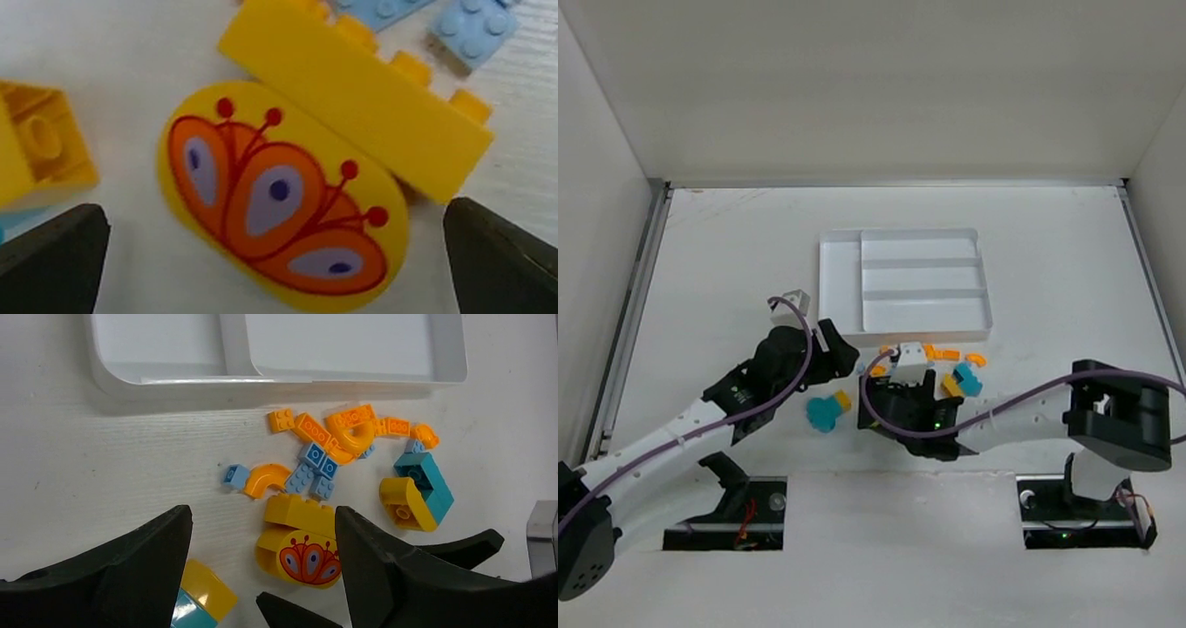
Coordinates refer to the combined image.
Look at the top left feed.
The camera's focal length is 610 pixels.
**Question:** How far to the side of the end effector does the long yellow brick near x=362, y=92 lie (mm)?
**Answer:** Right by 20 millimeters

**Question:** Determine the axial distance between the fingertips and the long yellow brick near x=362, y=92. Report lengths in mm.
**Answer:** Roughly 13 millimeters

